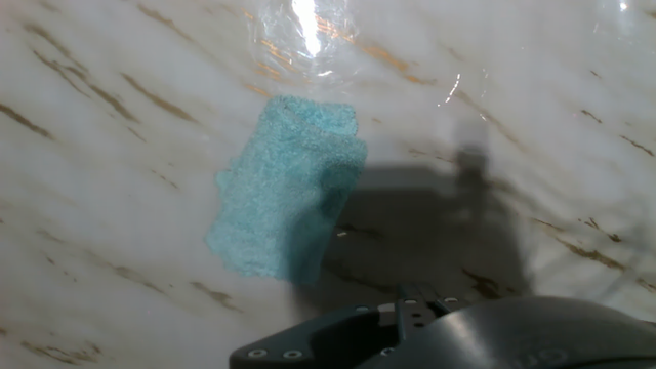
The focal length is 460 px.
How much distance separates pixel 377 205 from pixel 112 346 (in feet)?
0.950

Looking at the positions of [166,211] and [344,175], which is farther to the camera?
[166,211]

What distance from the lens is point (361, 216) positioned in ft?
1.405

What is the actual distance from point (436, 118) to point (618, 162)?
175 mm

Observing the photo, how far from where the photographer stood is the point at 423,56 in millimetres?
402

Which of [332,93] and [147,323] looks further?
[147,323]

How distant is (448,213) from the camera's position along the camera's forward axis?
16.96 inches

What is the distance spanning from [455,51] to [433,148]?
0.085m

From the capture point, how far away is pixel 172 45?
0.393 meters

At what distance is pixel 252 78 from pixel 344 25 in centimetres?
9.1

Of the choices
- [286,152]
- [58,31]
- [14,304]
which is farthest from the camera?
[14,304]

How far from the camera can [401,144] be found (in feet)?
1.366

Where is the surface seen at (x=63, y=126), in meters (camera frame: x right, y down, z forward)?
(-0.236, -0.052, 0.404)

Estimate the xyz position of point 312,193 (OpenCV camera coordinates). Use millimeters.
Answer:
(-19, 6, 387)

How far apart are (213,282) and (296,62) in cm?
21.7

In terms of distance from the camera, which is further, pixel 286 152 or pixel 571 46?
pixel 571 46

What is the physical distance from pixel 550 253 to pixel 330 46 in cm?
28.2

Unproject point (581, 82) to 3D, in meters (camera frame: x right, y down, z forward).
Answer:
(0.218, -0.092, 0.411)

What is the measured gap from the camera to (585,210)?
435mm

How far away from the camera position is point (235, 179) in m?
0.384

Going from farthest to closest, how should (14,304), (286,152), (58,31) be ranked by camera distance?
(14,304), (58,31), (286,152)

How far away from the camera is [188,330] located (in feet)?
1.468

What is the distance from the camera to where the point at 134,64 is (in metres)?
0.396
